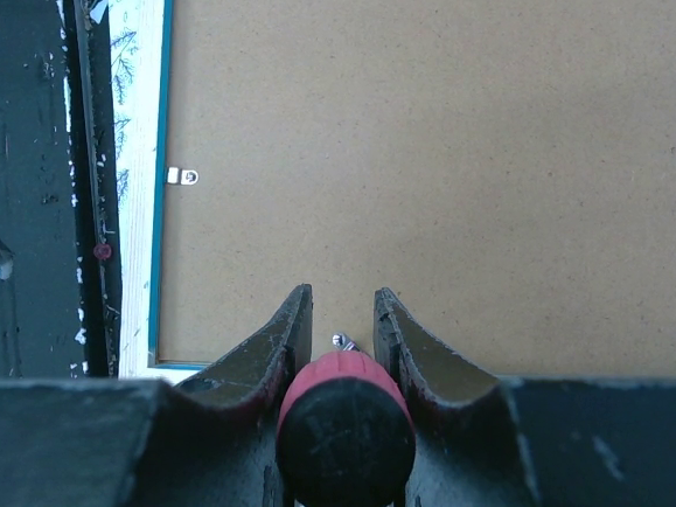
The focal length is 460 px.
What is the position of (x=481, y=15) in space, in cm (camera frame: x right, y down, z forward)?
(7.2, -11.9, 22.4)

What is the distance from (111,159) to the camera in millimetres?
256

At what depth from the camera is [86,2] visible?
0.866 ft

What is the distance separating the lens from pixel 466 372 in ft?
0.254

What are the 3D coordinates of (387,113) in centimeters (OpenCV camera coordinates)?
(2.5, -7.0, 22.8)

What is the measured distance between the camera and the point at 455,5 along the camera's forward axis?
226mm

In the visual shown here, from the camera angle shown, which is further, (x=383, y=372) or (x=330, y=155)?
(x=330, y=155)

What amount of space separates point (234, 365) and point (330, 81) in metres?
0.184

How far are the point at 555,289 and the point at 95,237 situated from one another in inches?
9.63

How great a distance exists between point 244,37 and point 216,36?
15 mm

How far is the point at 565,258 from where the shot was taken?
0.215m

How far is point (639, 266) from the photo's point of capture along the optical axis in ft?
0.692

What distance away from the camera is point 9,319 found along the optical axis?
253 mm

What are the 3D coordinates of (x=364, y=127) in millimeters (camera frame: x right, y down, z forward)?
(14, -63, 229)

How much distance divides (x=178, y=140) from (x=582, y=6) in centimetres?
21.5

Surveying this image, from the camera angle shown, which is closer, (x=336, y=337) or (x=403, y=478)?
(x=403, y=478)

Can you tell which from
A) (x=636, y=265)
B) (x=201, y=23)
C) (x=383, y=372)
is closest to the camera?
(x=383, y=372)

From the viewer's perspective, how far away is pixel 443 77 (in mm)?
225

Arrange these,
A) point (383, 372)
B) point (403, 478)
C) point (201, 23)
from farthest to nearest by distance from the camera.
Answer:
point (201, 23) → point (383, 372) → point (403, 478)

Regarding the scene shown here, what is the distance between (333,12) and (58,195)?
0.588ft

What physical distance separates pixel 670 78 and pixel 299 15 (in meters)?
0.186

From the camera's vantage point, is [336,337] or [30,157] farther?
[30,157]

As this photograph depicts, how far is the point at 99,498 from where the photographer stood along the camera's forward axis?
0.100 feet
